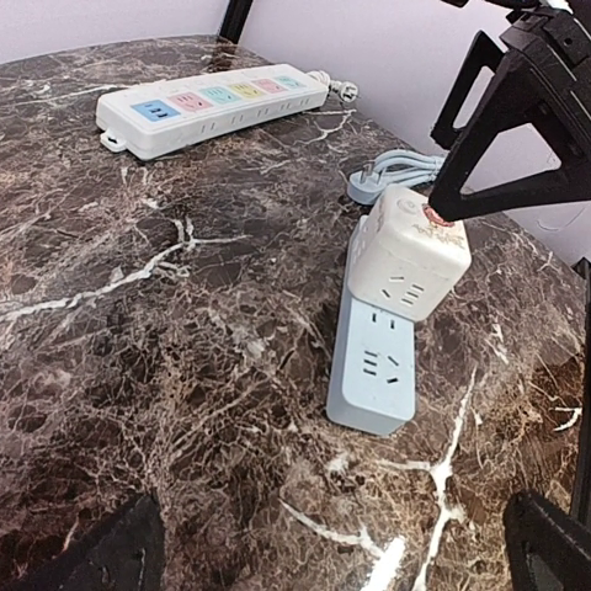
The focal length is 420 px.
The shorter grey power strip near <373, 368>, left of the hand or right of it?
That's right.
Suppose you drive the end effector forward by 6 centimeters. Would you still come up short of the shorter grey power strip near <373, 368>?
yes
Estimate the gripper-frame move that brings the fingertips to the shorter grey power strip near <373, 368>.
Go 2.1 centimeters right, 4.2 centimeters down and 13.1 centimeters forward.
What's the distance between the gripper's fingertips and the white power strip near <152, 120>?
Something like 32.2 centimeters.
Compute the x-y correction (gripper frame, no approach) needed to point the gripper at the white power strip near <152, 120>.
Aligning the claw with the white power strip near <152, 120> in the gripper's own frame takes 14.8 centimeters left and 9.6 centimeters up.
